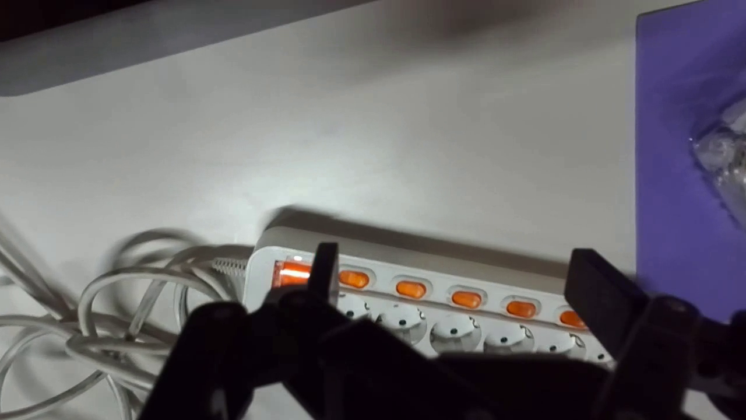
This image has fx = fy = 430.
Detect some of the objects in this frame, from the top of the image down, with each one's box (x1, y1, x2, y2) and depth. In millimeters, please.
purple mat: [636, 0, 746, 321], 339 mm
clear plastic bag: [667, 29, 746, 228], 299 mm
white power strip: [243, 227, 612, 365], 314 mm
white power cable: [0, 230, 245, 420], 325 mm

